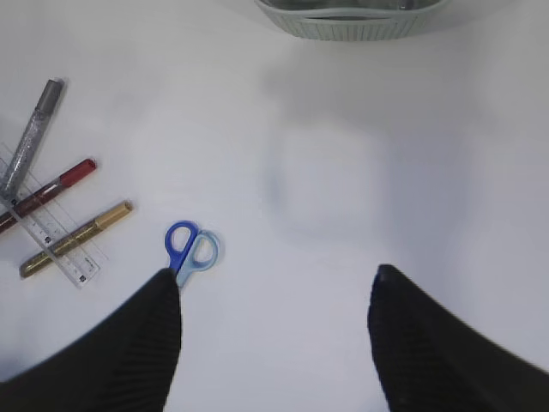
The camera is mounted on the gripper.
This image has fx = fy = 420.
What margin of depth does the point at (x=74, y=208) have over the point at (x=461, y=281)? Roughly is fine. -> 0.06m farther.
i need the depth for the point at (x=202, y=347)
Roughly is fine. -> Close to 0.38m.
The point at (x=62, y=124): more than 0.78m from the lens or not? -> nope
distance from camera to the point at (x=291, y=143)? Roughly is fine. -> The camera is 0.37m from the point at (x=291, y=143).
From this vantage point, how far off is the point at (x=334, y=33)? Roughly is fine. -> Maybe 0.33m.
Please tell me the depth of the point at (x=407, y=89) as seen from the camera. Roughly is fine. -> I'd say 0.35m.
